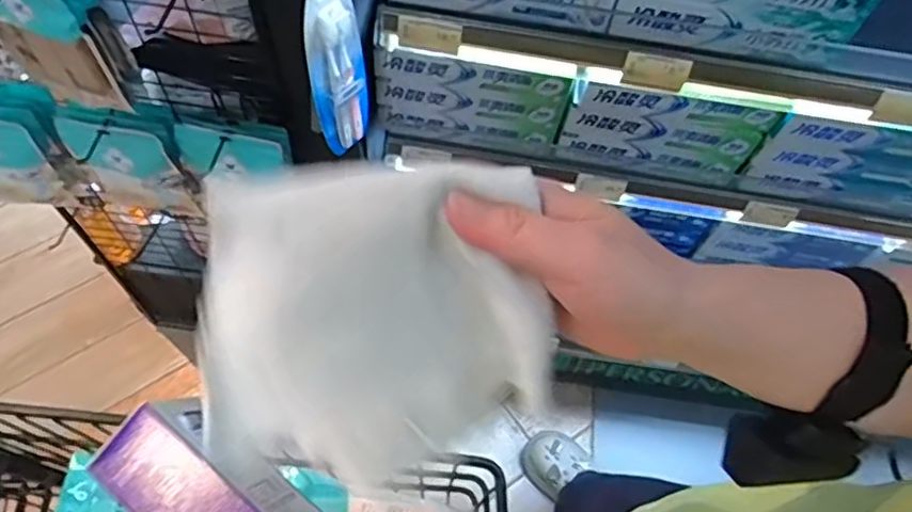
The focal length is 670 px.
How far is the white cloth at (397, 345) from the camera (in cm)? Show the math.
Opposite edges: (198, 325), (555, 325)
Actual size ≈ 15.2 cm
Size in the image = 555 - 198 = 357 px
Distance from the camera = focal length × actual size / size in the image = 670 × 15.2 / 357 = 28.5 cm
